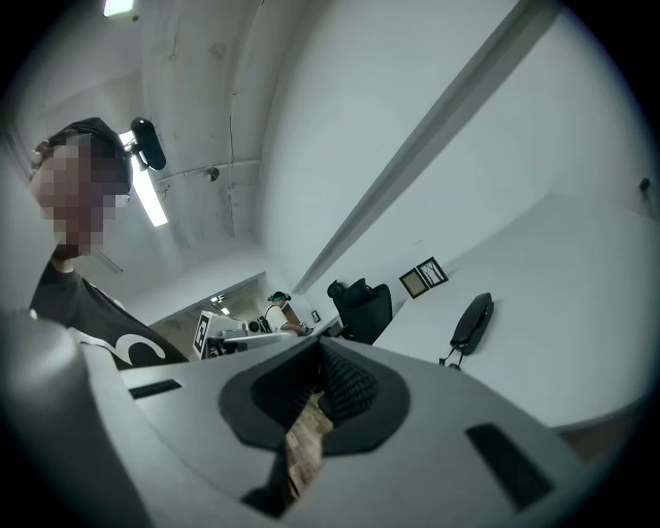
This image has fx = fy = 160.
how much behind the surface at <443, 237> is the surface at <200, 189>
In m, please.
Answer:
Estimated 0.86 m.
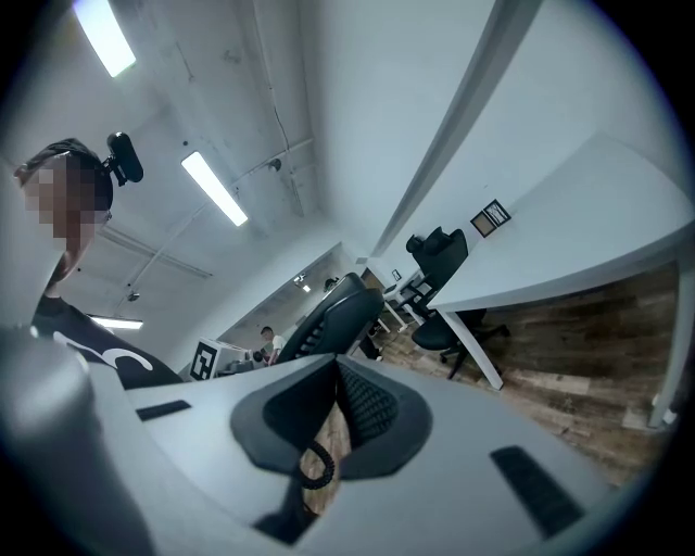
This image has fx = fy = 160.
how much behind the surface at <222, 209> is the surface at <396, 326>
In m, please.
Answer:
Estimated 1.68 m.
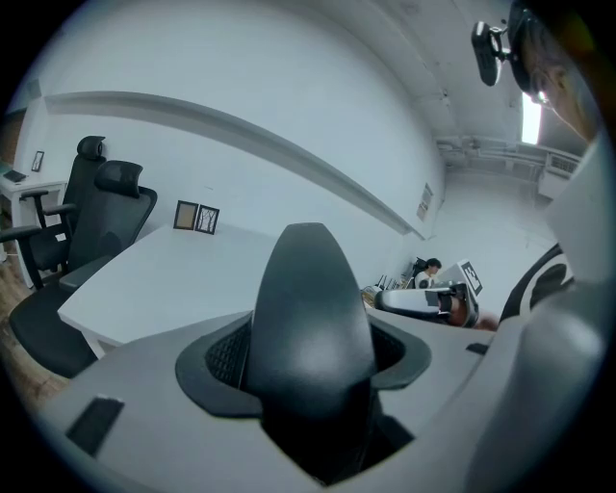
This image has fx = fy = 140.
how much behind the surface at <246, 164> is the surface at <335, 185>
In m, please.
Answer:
Estimated 0.35 m.
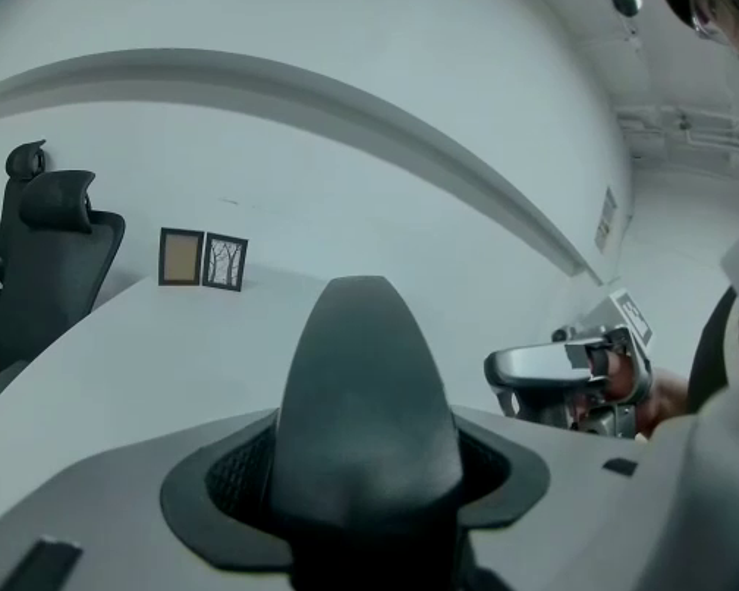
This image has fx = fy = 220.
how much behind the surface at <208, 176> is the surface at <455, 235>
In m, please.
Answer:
Estimated 0.41 m.
